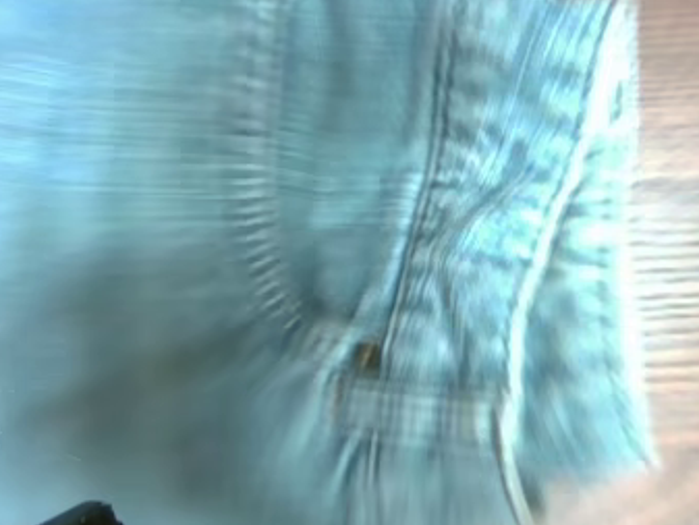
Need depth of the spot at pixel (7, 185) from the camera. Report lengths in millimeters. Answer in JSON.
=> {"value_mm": 244}
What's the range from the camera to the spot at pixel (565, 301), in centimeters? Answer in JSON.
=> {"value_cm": 21.8}
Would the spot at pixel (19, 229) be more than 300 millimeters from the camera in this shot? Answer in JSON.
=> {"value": false}
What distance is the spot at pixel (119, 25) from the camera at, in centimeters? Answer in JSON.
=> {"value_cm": 23.8}
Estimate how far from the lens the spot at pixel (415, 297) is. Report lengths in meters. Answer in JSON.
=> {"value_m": 0.226}
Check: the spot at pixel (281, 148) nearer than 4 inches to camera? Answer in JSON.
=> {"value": false}
